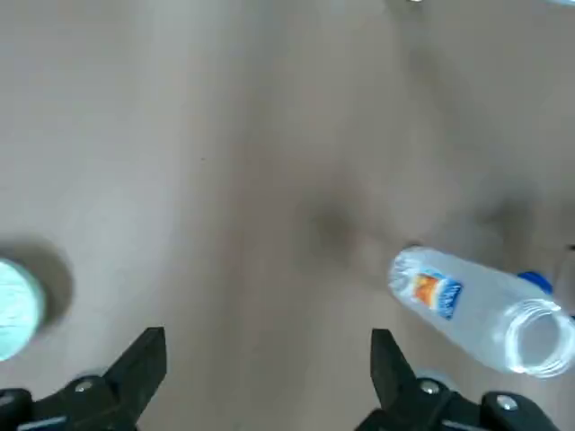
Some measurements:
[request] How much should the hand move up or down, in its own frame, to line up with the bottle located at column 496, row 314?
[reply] down by 5.2 centimetres
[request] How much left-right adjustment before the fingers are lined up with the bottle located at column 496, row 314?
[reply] right by 18.9 centimetres
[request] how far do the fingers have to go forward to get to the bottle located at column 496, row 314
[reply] ~14.8 centimetres
